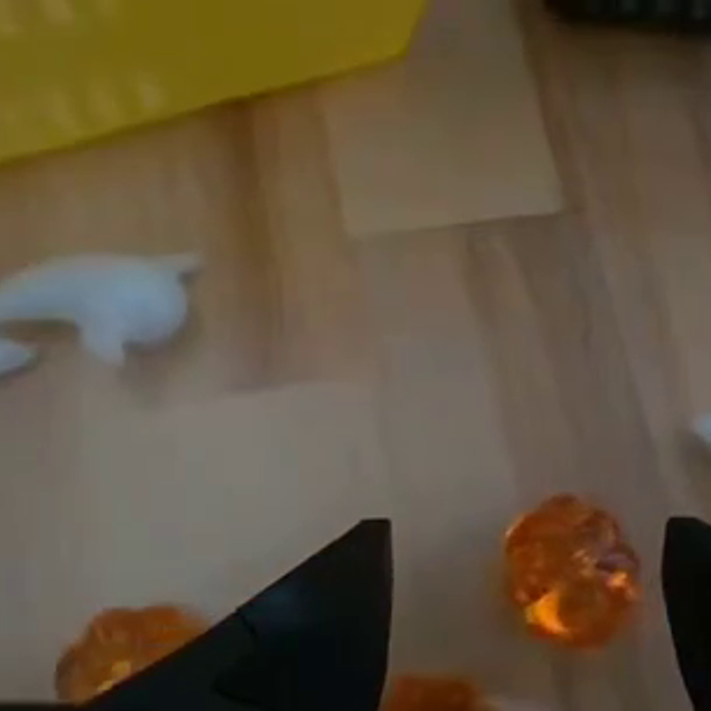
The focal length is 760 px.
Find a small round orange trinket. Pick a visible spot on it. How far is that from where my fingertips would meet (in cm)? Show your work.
Where the fingertips would meet: at (525, 552), depth ≈ 10.9 cm
Small round orange trinket: at (569, 555), depth ≈ 11.9 cm
Ahead = object depth - fingertip depth = 11.9 - 10.9 = 1.0 cm
Right of the fingertips ≈ 0.8 cm
Down from the fingertips ≈ 0.2 cm
Total distance = √(ahead² + right² + down²) = √(1.0² + 0.8² + 0.2²) = 1.3 cm
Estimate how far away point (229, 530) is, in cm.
12.2
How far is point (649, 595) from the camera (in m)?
0.127
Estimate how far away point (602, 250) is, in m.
0.143
